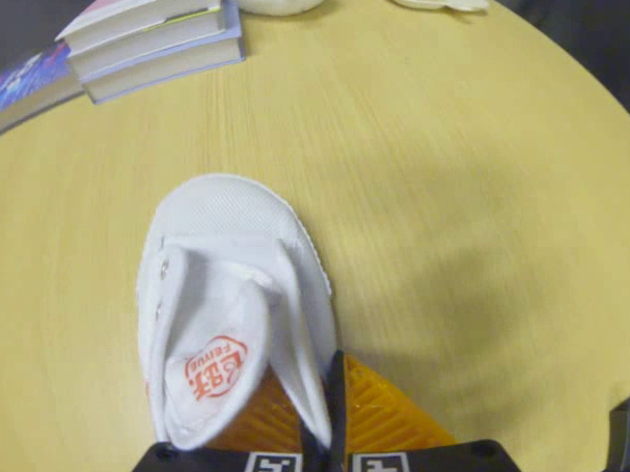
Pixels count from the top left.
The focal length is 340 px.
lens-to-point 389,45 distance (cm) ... 29.9
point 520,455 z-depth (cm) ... 13.6
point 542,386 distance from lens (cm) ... 15.6
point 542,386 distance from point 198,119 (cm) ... 33.3
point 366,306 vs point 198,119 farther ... point 198,119
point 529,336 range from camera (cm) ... 17.2
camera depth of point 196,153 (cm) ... 23.6
